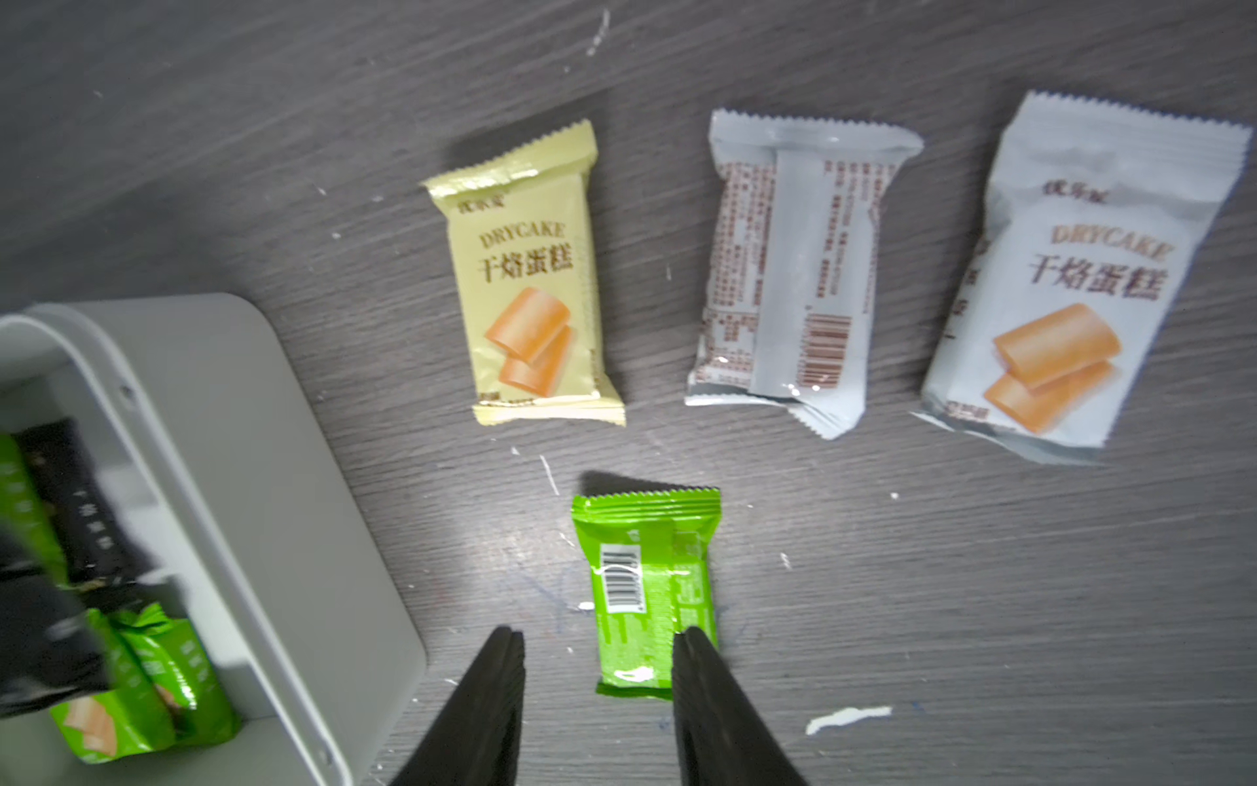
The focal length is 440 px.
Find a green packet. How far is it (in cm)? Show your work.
Pixel: (645, 585)
Edges: (644, 491), (661, 698)
Span in pixels = √((661 − 644)² + (698 − 491)²) = 208 px
True span ≈ 7.9 cm
Distance from the camera = focal length × true span ÷ span in pixels = 440 × 7.9 ÷ 208 = 16.7 cm
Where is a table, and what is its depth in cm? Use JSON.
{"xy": [952, 613], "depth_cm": 16.1}
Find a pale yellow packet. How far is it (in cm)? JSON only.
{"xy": [531, 280], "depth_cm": 14.0}
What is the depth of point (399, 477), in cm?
18.5
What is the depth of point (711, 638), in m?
0.17
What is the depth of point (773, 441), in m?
0.16
